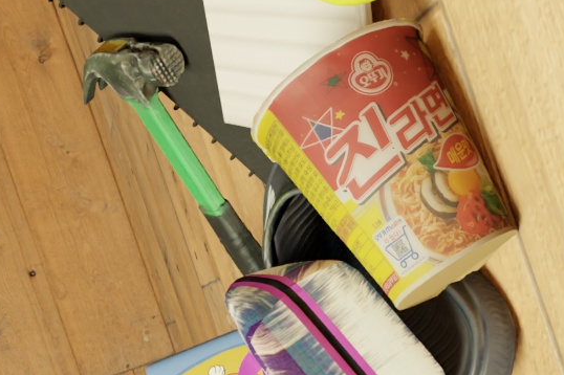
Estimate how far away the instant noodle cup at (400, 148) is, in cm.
46.4
